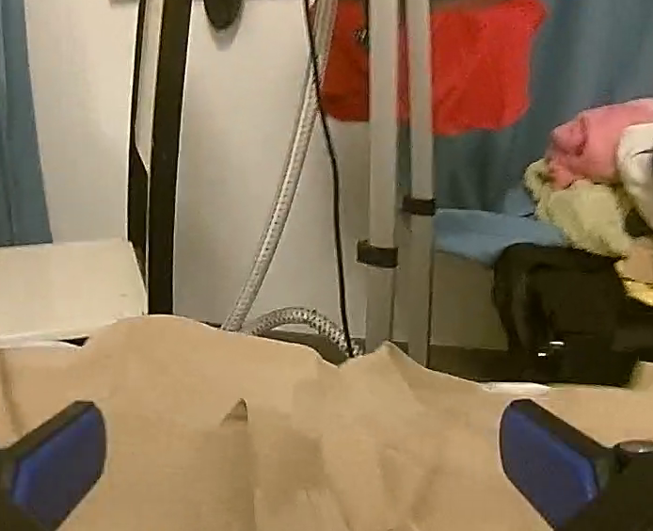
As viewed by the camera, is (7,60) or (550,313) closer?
(550,313)

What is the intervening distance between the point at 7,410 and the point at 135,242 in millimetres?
911

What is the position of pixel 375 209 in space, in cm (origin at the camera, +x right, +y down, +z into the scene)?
(5.8, -6.6, 82.1)

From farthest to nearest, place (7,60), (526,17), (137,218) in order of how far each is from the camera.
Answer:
1. (7,60)
2. (137,218)
3. (526,17)

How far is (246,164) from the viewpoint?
1463 millimetres

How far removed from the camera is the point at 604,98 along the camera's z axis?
3.885 feet

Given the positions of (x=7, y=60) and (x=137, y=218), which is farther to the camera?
(x=7, y=60)

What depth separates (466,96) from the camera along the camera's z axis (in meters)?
0.91

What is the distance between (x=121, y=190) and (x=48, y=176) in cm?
20.7

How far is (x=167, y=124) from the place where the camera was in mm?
866

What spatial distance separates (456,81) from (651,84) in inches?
19.82

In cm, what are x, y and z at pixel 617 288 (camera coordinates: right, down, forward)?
(39.5, 3.3, 89.1)

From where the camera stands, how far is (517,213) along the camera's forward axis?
3.607ft

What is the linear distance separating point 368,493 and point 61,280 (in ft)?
3.02

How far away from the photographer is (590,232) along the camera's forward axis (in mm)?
966

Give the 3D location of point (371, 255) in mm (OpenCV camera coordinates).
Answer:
(54, -12, 849)

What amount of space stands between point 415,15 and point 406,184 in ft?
0.82

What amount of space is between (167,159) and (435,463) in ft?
2.23

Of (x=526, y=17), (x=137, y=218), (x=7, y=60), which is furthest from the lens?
(x=7, y=60)

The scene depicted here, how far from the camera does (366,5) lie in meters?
0.74

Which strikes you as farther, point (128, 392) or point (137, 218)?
point (137, 218)

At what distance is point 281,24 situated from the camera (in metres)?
1.34

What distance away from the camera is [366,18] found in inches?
29.41
